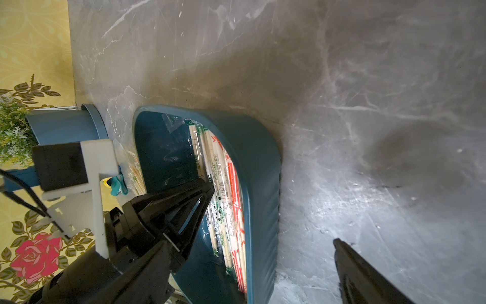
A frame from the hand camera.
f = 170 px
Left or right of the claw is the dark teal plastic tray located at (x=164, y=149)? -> Left
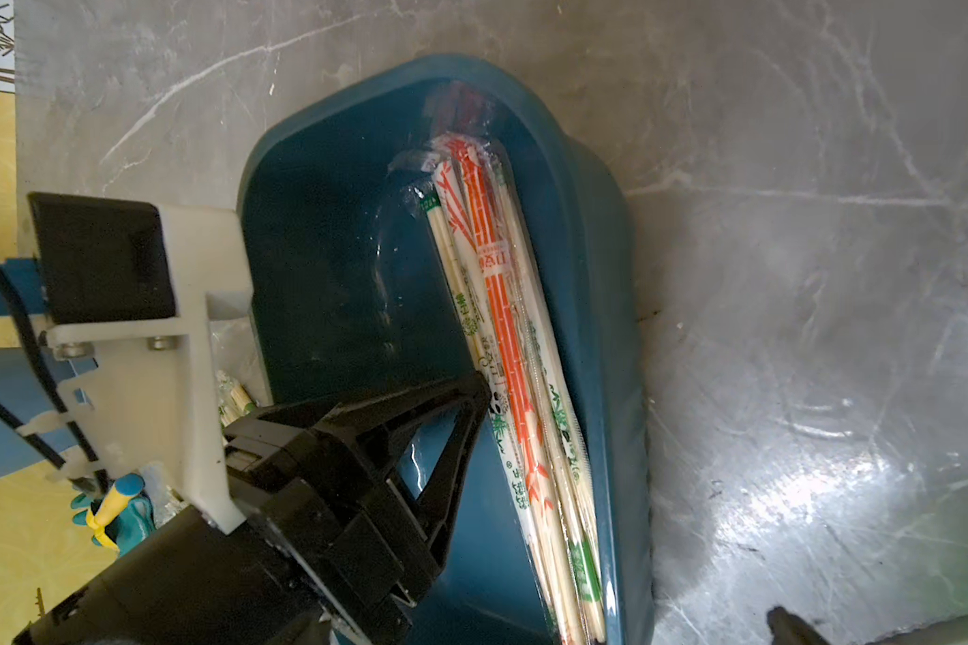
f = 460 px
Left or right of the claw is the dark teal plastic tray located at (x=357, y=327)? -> Left
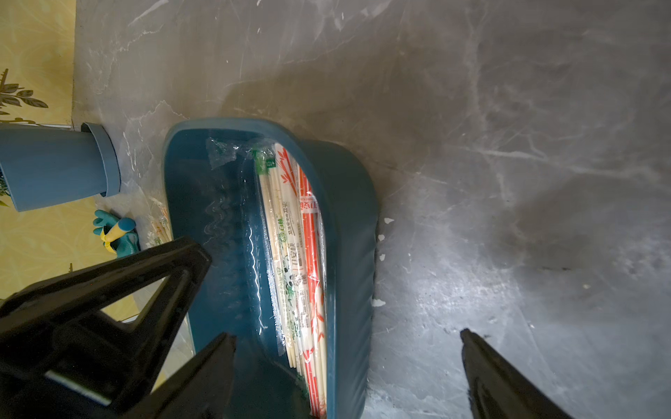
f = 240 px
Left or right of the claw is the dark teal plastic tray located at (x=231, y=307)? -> Left
